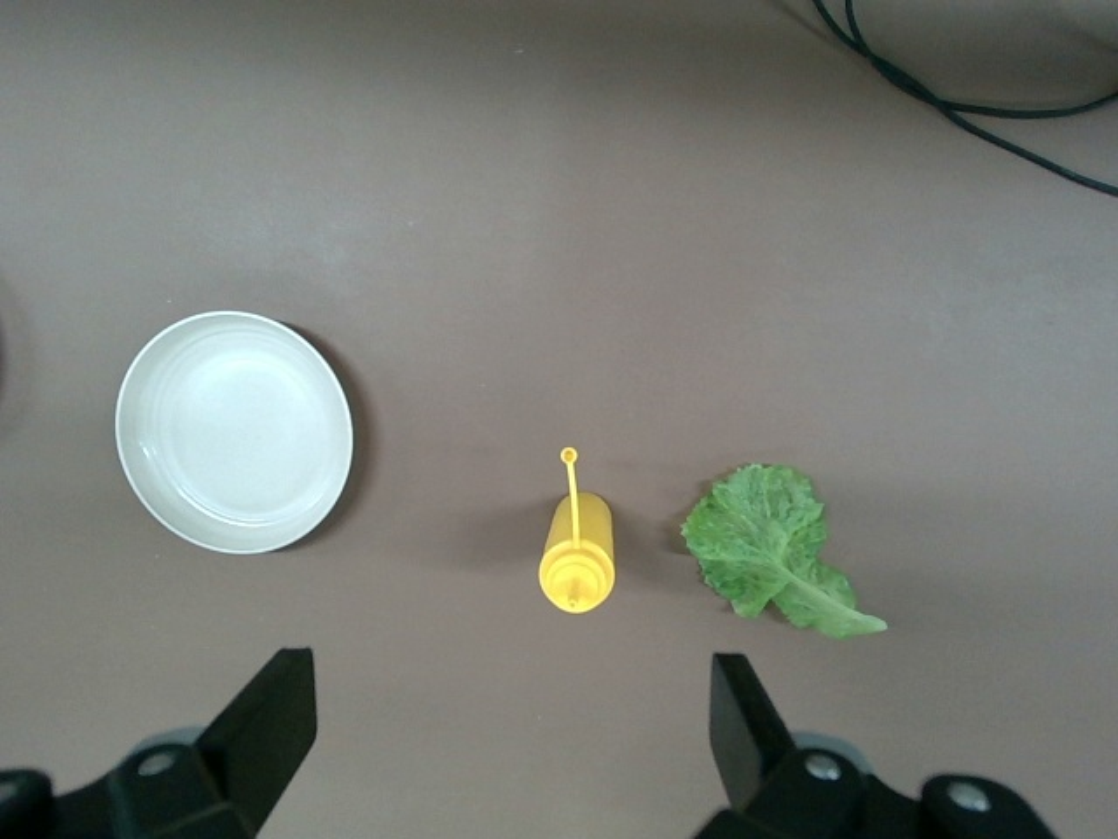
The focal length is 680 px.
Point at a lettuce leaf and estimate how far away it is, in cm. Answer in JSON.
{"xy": [755, 533], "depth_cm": 53.8}
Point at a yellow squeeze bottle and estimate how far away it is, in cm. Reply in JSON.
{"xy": [577, 567], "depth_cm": 41.2}
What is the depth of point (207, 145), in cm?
54.3
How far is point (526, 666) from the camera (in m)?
0.581
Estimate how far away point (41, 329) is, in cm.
56.9
